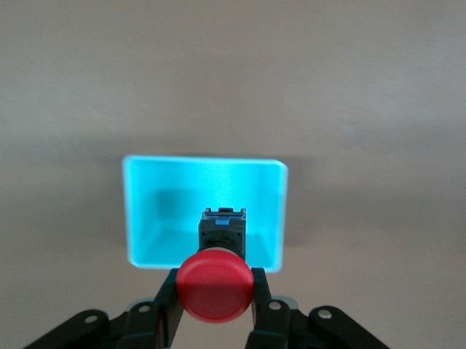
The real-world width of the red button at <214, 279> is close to 37 mm.
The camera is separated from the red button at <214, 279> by 137 mm.
